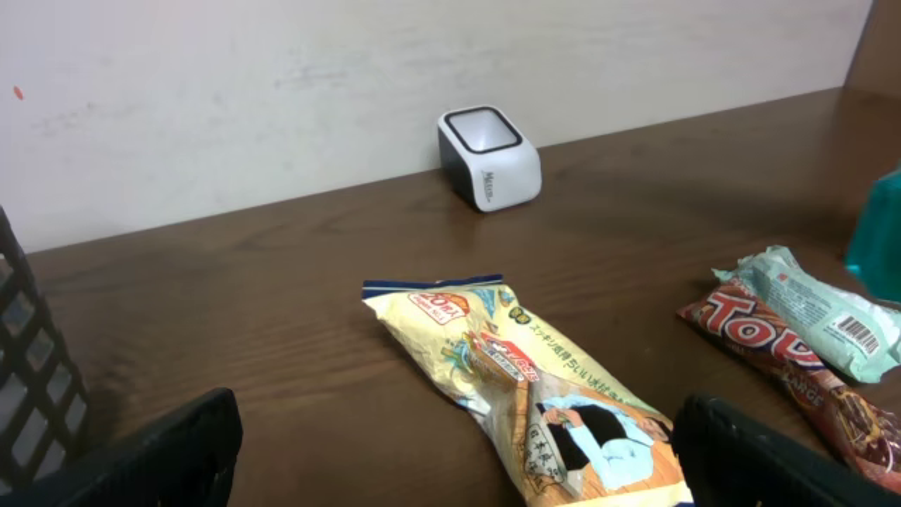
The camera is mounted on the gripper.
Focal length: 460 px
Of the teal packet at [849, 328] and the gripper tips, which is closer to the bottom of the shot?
the gripper tips

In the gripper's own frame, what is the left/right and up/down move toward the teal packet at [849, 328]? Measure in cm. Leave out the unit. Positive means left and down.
-25.8, 10.1

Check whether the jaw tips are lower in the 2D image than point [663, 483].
no

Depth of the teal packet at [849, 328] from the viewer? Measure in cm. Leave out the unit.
29.5

